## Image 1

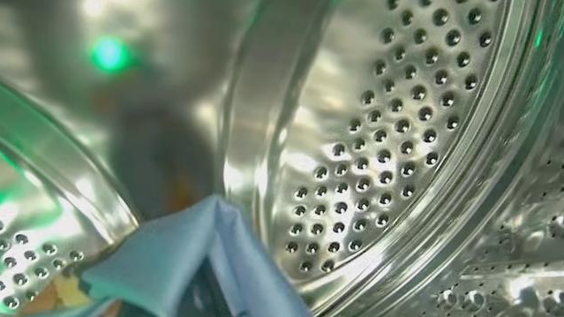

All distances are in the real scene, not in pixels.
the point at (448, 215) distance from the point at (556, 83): 10cm
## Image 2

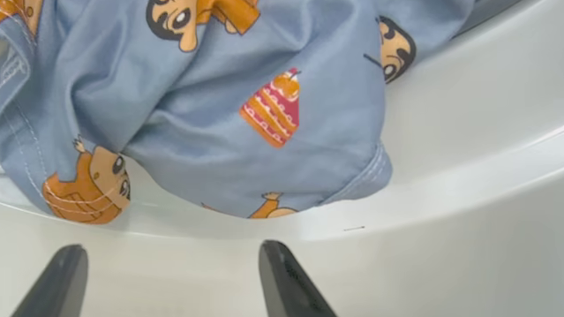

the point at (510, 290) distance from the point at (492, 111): 13cm
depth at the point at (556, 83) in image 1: 30cm
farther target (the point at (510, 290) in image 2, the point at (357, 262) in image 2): the point at (510, 290) in image 2
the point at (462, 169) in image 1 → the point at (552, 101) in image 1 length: 6cm
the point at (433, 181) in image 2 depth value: 22cm
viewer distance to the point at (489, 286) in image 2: 28cm
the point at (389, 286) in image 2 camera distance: 27cm
